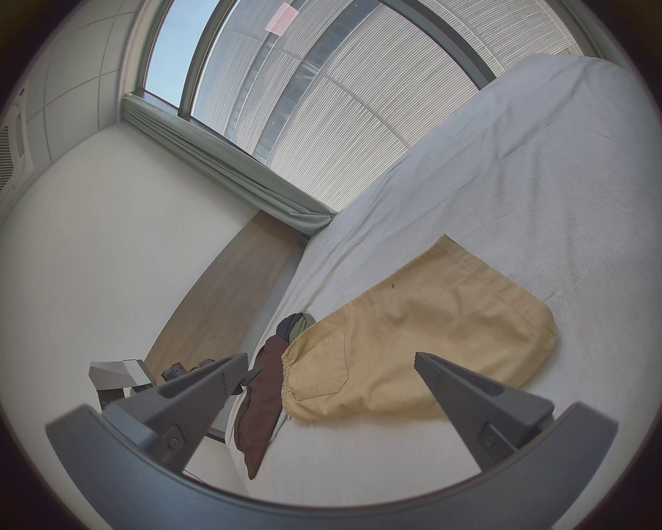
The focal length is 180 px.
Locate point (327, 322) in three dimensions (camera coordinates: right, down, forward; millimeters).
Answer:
(-6, 127, 388)

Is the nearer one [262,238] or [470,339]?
[470,339]

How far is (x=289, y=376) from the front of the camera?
37.0 cm

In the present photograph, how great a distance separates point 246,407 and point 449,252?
67.9cm

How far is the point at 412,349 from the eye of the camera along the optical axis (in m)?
0.217

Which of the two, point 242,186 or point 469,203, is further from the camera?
point 242,186

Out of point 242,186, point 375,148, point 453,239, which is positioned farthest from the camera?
point 242,186

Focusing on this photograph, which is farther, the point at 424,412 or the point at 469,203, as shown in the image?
the point at 469,203

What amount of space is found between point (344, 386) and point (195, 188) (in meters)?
1.535

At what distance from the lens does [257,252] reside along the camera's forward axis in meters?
1.163

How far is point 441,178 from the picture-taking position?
1.343 feet

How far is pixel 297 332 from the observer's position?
506mm

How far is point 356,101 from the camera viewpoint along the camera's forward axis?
790mm

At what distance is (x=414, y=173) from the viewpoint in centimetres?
57.5

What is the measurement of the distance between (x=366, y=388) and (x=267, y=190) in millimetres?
1276

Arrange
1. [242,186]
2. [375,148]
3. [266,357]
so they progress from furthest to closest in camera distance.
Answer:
[242,186] → [375,148] → [266,357]

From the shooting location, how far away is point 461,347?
0.516 ft

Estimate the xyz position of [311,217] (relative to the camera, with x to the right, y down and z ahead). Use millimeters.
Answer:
(-134, -340, 1245)

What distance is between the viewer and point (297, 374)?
350 mm

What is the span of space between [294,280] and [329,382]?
812 mm

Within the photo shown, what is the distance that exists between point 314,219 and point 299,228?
0.480ft

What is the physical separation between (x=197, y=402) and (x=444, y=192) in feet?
1.676

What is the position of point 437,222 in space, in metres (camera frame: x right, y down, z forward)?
(0.226, -0.092, 0.339)
